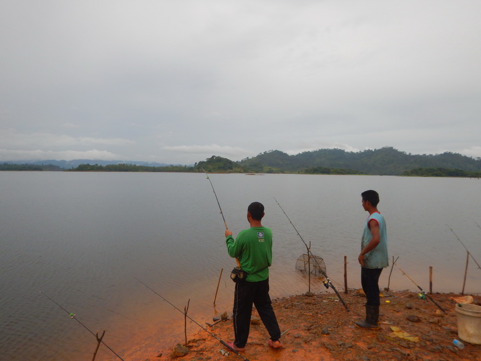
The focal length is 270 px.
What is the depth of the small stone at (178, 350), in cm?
474.2
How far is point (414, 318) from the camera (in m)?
5.133
